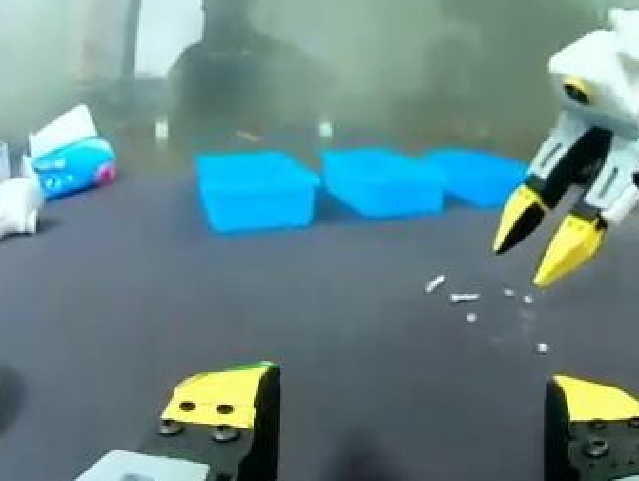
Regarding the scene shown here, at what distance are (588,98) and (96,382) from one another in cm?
35.1

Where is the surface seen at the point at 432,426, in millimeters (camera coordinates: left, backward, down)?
(-51, -180, 93)

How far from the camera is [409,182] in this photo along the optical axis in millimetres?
466

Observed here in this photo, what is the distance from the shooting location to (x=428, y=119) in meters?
0.766

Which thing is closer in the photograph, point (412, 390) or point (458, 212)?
point (412, 390)

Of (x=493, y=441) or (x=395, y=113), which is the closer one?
(x=493, y=441)

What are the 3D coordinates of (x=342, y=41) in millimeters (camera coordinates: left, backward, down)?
(-27, -651, -347)

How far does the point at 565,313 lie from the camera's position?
0.877ft

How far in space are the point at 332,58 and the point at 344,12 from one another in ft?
0.282

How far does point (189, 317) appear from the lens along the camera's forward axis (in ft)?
0.882

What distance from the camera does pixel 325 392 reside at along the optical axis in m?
0.207

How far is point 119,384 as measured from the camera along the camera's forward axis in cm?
20.0

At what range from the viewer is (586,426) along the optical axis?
69 mm

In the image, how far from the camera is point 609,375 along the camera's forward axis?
0.639ft

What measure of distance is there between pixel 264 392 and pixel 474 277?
0.903ft

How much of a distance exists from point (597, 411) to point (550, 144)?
0.865 ft

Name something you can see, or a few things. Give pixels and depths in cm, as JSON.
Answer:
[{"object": "dark table", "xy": [178, 296], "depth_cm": 29.4}, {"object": "tissue pack", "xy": [73, 167], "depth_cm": 48.8}]

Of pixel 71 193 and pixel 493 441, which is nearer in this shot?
pixel 493 441
